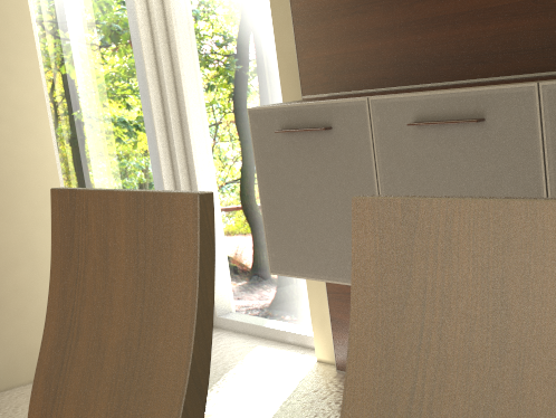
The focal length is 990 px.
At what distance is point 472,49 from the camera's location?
2.92 m

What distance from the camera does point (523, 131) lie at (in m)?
2.38

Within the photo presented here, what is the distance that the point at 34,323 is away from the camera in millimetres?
4200

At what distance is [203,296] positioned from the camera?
3.20ft

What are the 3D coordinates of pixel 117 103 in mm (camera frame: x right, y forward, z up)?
(-714, 4525, 470)

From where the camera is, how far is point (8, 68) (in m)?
4.12

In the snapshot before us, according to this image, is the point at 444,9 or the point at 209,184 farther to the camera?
the point at 209,184

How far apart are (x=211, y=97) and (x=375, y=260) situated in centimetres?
371

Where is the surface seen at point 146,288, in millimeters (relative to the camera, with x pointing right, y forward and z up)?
(-138, 1054, -85)

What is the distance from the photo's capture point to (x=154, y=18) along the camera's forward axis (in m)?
4.56

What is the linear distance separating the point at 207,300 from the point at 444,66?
86.4 inches

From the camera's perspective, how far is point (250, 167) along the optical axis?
14.0 ft

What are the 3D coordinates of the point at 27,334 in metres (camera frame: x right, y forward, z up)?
(-1.04, 4.18, -0.53)

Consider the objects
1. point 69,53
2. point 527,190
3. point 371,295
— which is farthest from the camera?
point 69,53

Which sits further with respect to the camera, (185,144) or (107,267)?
(185,144)

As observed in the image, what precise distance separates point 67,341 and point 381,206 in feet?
1.86

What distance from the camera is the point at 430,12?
3.04 metres

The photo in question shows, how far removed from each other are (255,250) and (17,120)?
112 centimetres

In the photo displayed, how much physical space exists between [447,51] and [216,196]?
1.78m

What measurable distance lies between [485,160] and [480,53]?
1.73 ft

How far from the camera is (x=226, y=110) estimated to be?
435cm

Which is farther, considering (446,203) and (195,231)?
(195,231)

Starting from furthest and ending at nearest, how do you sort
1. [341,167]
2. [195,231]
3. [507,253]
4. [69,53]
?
[69,53] → [341,167] → [195,231] → [507,253]
